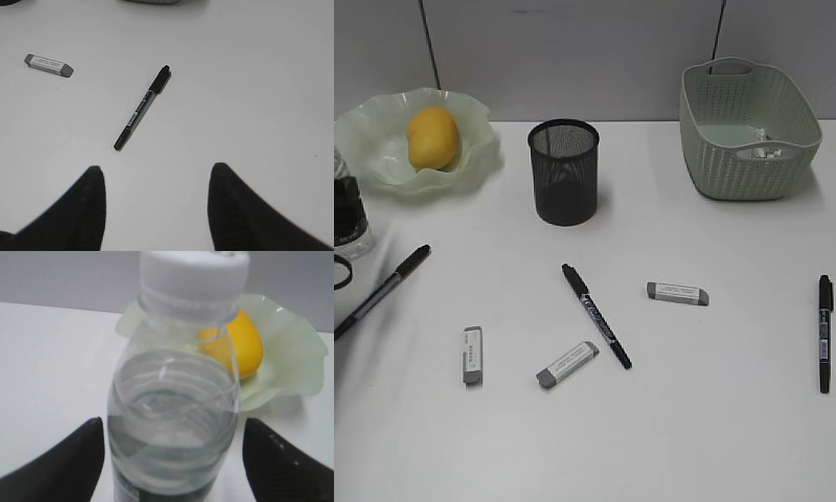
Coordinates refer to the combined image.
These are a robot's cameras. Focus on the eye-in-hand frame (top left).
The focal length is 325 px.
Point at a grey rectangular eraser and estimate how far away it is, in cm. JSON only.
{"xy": [48, 65], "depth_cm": 44.0}
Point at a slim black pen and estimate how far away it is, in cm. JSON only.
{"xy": [141, 108], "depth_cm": 40.8}
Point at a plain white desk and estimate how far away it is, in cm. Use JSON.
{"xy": [267, 94], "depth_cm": 43.4}
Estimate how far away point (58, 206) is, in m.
0.09
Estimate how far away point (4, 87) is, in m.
0.43
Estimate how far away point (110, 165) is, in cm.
37.7
